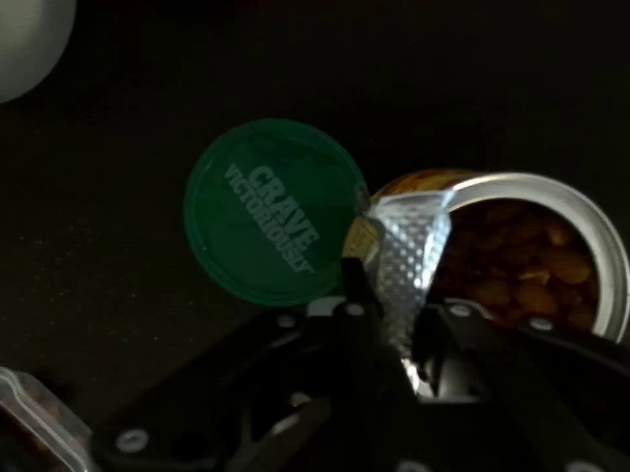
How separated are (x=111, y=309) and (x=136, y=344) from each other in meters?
0.02

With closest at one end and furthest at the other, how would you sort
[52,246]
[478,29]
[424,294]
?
[424,294] → [478,29] → [52,246]

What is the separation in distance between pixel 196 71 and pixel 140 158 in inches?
1.98

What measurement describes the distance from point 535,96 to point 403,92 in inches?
2.17

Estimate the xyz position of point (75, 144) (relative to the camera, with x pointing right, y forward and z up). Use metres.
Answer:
(-0.118, 0.232, 0.045)

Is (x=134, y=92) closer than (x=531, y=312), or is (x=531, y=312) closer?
(x=531, y=312)

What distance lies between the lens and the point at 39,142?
233 millimetres

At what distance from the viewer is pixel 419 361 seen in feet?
0.47

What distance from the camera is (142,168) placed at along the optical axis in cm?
23.2

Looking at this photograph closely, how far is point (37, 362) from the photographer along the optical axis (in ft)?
0.84

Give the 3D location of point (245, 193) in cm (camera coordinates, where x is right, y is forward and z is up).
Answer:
(-3.2, 22.2, 2.0)

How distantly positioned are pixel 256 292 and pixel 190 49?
117mm

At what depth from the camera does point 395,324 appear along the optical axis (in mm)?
145

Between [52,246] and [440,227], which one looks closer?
[440,227]

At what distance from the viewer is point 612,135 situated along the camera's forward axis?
21.2cm

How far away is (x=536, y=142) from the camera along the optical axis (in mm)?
215

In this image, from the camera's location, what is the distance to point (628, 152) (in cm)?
21.3

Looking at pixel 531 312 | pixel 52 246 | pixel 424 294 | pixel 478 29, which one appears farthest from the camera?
pixel 52 246

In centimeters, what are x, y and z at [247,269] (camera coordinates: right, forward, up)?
(-3.2, 22.8, -1.6)

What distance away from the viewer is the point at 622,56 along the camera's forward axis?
0.679 feet

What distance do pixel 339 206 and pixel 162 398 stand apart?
0.472 ft

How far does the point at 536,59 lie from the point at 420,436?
18.7 centimetres

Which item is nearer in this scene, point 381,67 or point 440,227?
point 440,227
